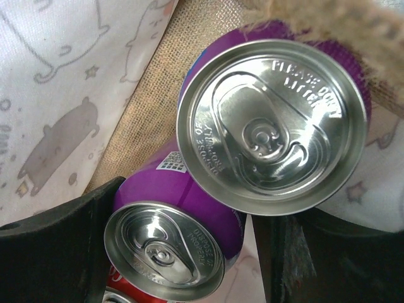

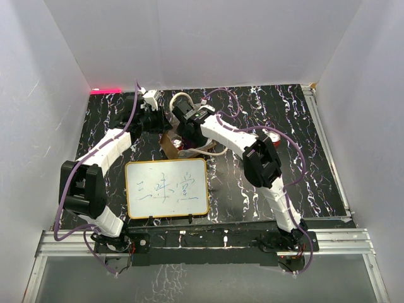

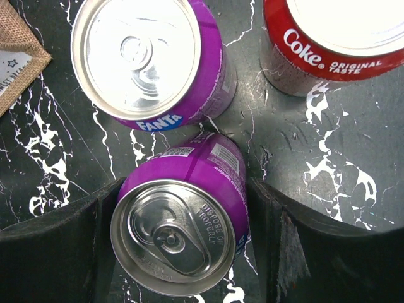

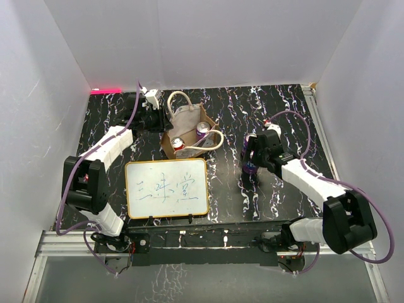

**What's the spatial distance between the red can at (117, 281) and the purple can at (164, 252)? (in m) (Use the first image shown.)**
0.043

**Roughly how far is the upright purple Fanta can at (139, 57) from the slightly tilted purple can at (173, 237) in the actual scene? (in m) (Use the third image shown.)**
0.072

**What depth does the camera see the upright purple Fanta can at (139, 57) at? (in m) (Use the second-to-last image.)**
0.095

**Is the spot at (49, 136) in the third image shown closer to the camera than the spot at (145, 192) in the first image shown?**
No.

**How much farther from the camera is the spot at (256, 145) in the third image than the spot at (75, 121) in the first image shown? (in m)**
0.051

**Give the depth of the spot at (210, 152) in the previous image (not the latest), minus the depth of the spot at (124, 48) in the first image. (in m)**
-0.023

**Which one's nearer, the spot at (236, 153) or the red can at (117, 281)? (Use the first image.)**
spot at (236, 153)

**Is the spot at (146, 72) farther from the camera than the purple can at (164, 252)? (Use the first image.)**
Yes.

